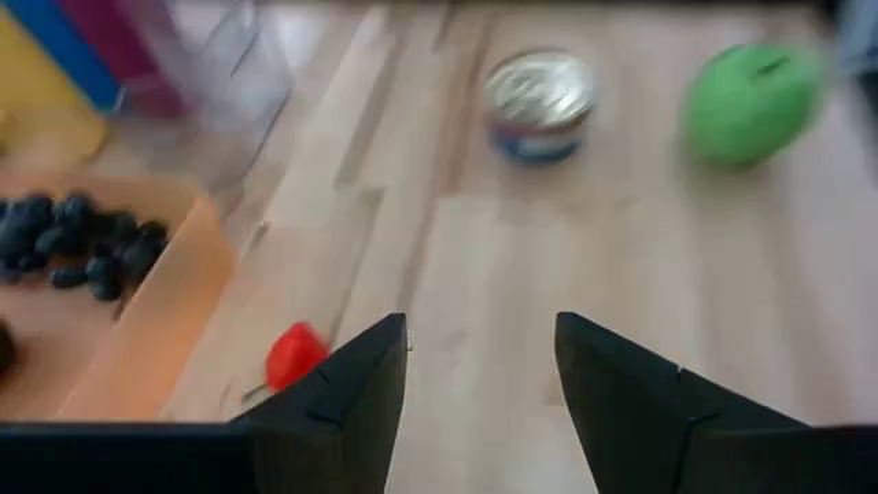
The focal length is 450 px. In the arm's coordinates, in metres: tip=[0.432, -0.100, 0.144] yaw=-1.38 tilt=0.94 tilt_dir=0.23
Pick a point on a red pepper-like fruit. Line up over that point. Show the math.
Red pepper-like fruit: at (299, 350)
Spot straight below the gripper: (481, 448)
Offset right in the picture: about -0.096 m
Offset up in the picture: about 0.045 m
Picture right, in the arm's axes = (cos(yaw), sin(yaw)) = (cos(-1.38), sin(-1.38)) = (0.190, -0.982)
Picture up, in the arm's axes = (-sin(yaw), cos(yaw)) = (0.982, 0.190)
Move = offset right * picture right + offset up * picture up = -0.096 * (0.190, -0.982) + 0.045 * (0.982, 0.190) = (0.026, 0.103) m
Target = tip + move = (0.432, -0.100) + (0.026, 0.103) = (0.458, 0.003) m
Distance to move = sqrt(0.026^2 + 0.103^2) = 0.106 m
Already lined up (within 0.02 m)? 0.106 >= 0.02, so no
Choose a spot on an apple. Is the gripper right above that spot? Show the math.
Apple: at (751, 107)
Spot straight below the gripper: (481, 448)
Offset right in the picture: about 0.184 m
Offset up in the picture: about 0.190 m
Picture right, in the arm's axes = (cos(yaw), sin(yaw)) = (cos(-1.38), sin(-1.38)) = (0.190, -0.982)
Picture up, in the arm's axes = (-sin(yaw), cos(yaw)) = (0.982, 0.190)
Move = offset right * picture right + offset up * picture up = 0.184 * (0.190, -0.982) + 0.190 * (0.982, 0.190) = (0.222, -0.145) m
Target = tip + move = (0.432, -0.100) + (0.222, -0.145) = (0.654, -0.245) m
Distance to move = sqrt(0.222^2 + (-0.145)^2) = 0.265 m
Lined up (within 0.02 m)? 0.265 >= 0.02, so no
